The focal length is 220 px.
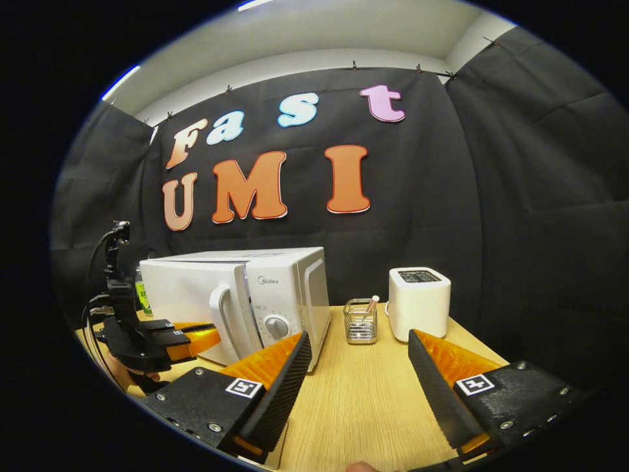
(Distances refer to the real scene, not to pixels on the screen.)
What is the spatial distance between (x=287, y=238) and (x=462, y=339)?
26.98 inches

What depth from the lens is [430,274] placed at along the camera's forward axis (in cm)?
44.7

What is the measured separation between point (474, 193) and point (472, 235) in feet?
0.678

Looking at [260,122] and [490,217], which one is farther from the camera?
[260,122]

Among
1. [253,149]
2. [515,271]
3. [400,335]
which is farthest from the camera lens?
[253,149]

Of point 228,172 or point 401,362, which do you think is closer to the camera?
point 401,362

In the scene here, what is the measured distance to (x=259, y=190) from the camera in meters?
0.820

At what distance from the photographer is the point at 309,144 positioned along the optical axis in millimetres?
794

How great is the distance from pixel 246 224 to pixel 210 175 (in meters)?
0.350

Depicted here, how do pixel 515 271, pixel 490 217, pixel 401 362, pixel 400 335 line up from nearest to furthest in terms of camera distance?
1. pixel 401 362
2. pixel 400 335
3. pixel 515 271
4. pixel 490 217

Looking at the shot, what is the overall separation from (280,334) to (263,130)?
0.916 m

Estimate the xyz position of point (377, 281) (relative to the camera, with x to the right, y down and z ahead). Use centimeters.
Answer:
(23.1, 19.3, 73.4)

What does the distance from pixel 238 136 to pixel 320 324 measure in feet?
3.121

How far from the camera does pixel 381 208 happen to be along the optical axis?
73.9 centimetres

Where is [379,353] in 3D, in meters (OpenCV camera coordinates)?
(0.125, 0.285, 0.367)

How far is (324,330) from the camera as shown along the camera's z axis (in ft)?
1.530

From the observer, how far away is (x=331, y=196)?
0.773m

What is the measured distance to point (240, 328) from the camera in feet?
1.016

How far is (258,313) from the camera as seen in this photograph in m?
0.323

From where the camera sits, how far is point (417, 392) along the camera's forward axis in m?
0.209

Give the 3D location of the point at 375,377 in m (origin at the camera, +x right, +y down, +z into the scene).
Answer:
(0.094, 0.287, 0.282)

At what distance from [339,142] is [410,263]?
24.29 inches

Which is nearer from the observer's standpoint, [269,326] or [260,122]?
[269,326]
